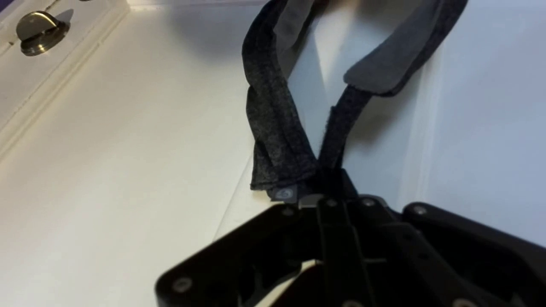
Prompt: How far is the point at <123, 226> located from the point at <214, 102>? Give it in m.
Response: Approx. 0.130 m

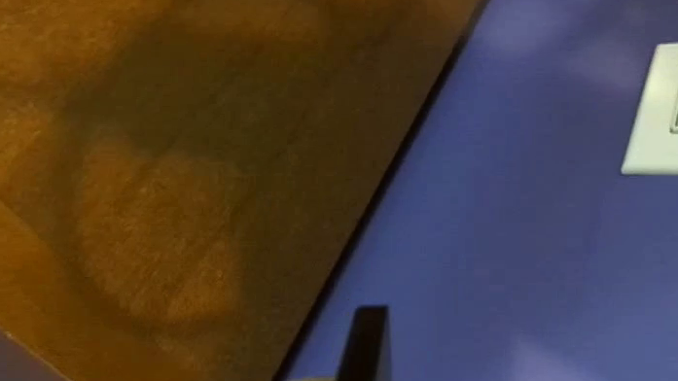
Prompt: How far is the point at <129, 73> located from the point at <441, 333>? Give it in m.
Response: Approx. 0.192 m

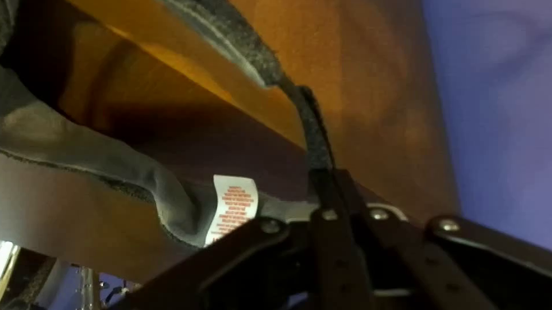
Prompt: How far is the point at <406, 205> located from the point at <540, 151>? Give it in m.
Response: Approx. 0.152 m

